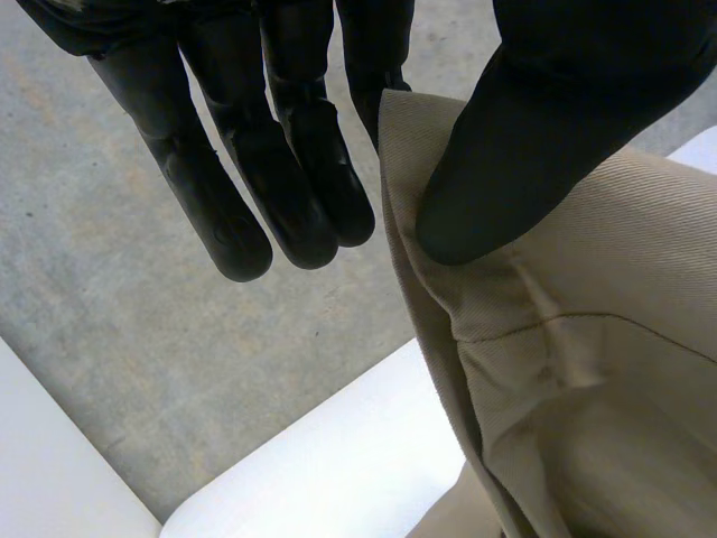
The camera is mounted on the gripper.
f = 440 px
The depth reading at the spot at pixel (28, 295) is 0.598 m.
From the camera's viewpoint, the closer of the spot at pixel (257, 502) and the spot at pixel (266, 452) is the spot at pixel (257, 502).
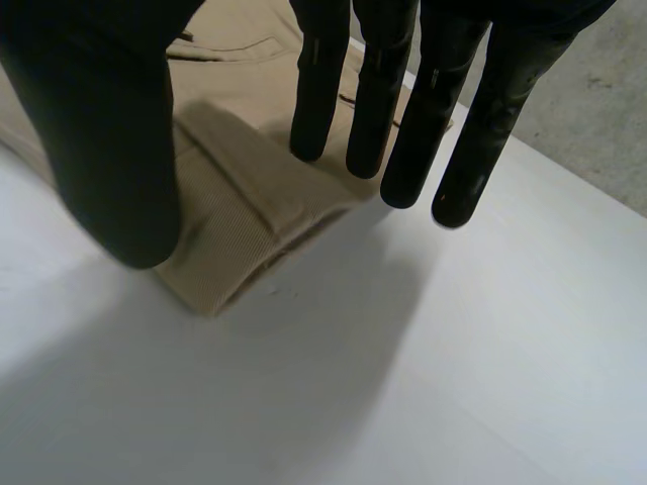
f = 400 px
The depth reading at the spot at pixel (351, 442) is 0.232 m.
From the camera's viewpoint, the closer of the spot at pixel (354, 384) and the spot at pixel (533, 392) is the spot at pixel (354, 384).
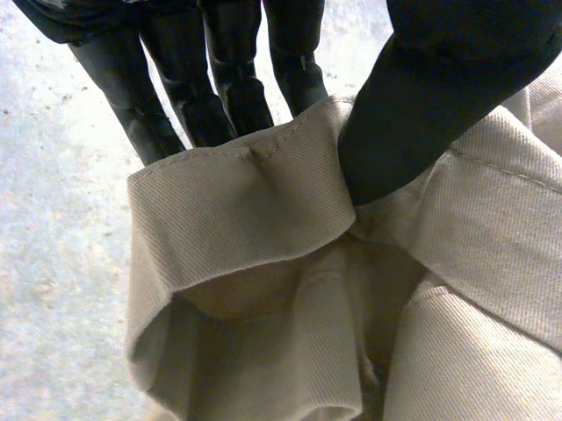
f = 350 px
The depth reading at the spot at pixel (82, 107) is 0.684 m.
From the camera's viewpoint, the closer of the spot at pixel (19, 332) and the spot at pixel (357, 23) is the spot at pixel (19, 332).
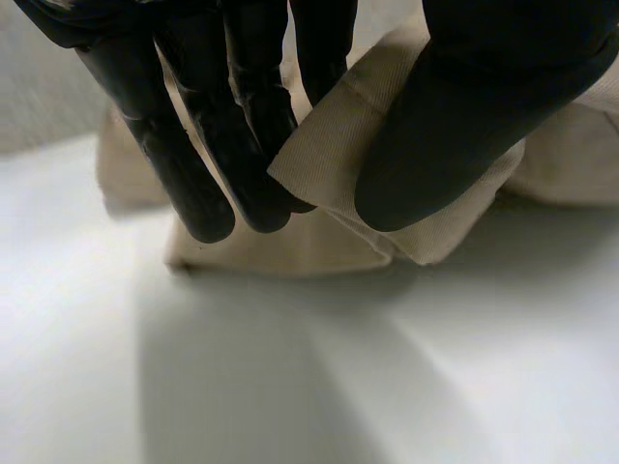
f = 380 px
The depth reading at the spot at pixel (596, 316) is 0.274 m.
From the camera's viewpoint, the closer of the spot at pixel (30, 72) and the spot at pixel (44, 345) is the spot at pixel (44, 345).
